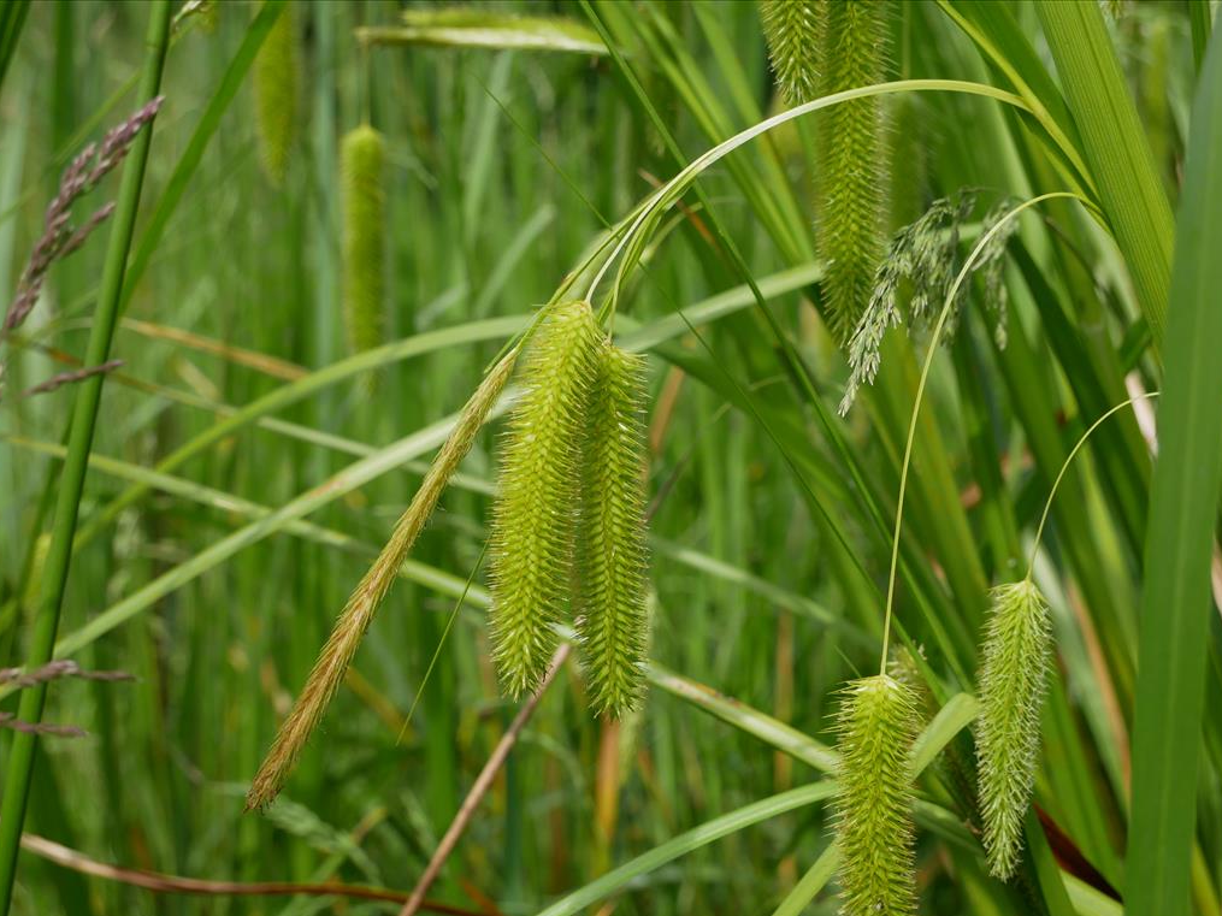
distance from camera to the grass flower panicle seen at (878, 857) (centimetres)?
The depth is 24.6 centimeters.

Before I go further, how long is the feathery grass inflorescence seen at (371, 592) (centimetres)?
Approximately 5.7 centimeters.

What's the length of the vector from the grass flower panicle seen at (878, 857) to the thin green stem seen at (922, 378) (centimetres)?
About 5.6 centimeters.

